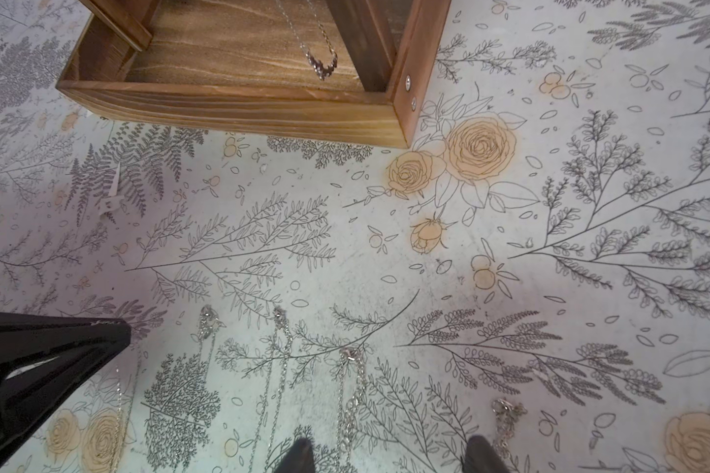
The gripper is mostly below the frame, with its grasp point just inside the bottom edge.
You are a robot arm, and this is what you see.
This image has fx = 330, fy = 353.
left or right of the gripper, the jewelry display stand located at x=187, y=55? My answer: left.
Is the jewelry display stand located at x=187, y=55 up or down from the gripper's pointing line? Go up.
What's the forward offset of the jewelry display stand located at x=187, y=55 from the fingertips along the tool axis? About 10.0 inches, forward only.
